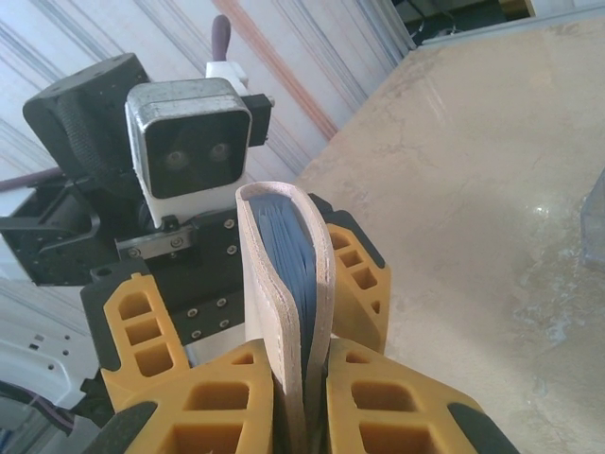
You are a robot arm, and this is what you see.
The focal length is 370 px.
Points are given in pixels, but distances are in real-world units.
The straight-line distance between the spot at (x=266, y=202) and the spot at (x=468, y=76) is 59.4 cm.
The Euclidean distance from the spot at (x=520, y=427) to the spot at (x=449, y=62) measures 58.5 cm.
The depth of the spot at (x=449, y=62) is 64.6 cm.
Straight-line distance, the spot at (x=45, y=140) to the spot at (x=82, y=279): 9.8 cm.
Along the camera's viewing axis, the spot at (x=45, y=140) is 21.2 cm out.
The spot at (x=271, y=383) is at a depth of 7.1 cm.
The distance from the camera to the spot at (x=82, y=279) is 25.7 cm.
